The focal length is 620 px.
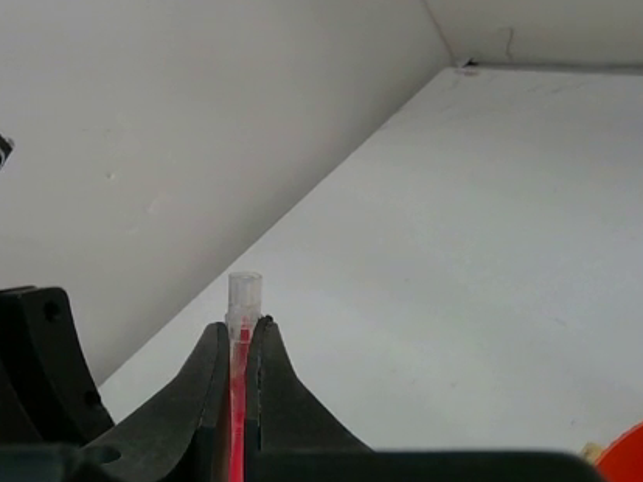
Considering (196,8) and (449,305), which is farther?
(196,8)

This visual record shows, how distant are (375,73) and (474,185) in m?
0.263

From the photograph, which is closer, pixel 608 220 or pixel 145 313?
pixel 608 220

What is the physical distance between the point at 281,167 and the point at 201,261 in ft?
0.515

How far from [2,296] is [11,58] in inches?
20.42

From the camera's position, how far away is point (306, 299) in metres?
0.616

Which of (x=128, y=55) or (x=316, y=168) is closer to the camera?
(x=128, y=55)

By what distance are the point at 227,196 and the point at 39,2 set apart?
296 millimetres

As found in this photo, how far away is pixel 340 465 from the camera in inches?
1.30

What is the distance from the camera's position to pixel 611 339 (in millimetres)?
420

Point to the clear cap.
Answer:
[246, 291]

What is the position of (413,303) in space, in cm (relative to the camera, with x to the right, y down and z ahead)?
(7.9, 5.4, 53.6)

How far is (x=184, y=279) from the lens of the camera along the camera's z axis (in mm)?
758

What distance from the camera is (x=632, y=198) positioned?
0.502 m

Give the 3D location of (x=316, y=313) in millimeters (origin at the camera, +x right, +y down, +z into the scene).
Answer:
(-6, 70, 593)

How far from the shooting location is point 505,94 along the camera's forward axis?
27.88 inches

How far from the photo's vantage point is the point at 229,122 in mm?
733

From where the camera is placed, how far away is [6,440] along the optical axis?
156 mm
